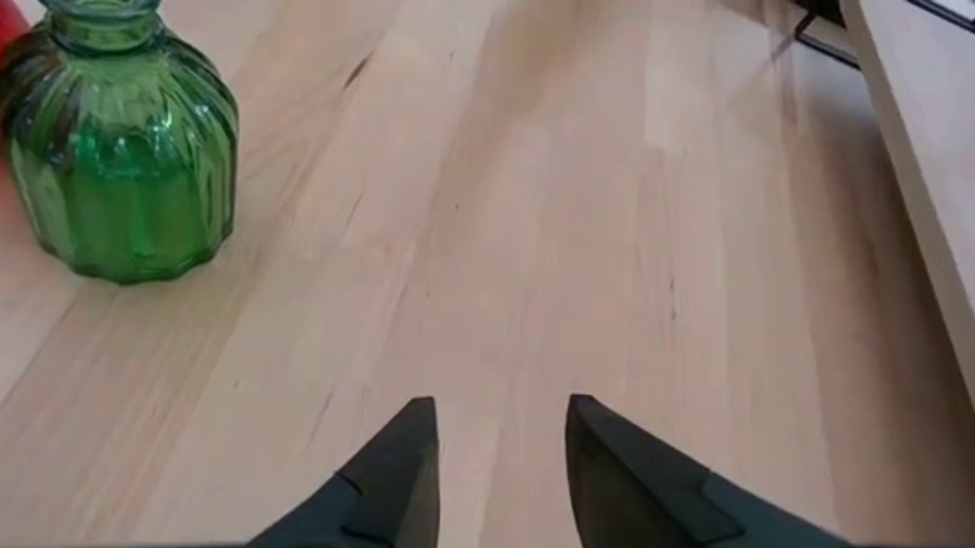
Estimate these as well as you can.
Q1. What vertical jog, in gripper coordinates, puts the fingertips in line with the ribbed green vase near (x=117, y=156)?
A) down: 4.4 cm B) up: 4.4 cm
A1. B

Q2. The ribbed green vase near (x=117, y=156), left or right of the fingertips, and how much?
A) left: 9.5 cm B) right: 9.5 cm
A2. A

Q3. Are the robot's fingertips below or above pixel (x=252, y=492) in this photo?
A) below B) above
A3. B

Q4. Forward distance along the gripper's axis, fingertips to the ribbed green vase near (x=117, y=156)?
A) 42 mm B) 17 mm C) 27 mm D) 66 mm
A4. D

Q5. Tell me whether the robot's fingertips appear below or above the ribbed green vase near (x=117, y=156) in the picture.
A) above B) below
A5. B

